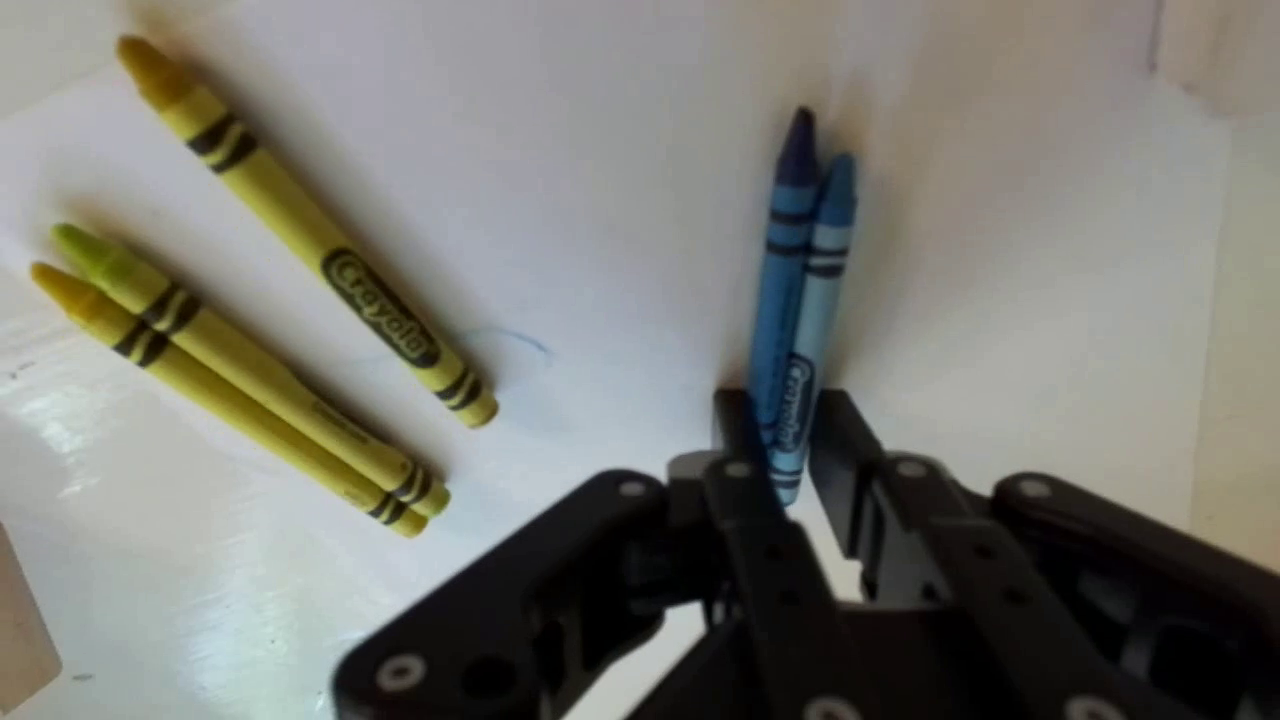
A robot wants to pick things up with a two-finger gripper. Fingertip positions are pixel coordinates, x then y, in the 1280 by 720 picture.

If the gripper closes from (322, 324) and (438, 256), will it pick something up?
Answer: Yes

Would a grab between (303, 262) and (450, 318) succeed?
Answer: No

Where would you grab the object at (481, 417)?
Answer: [[279, 297], [413, 216]]

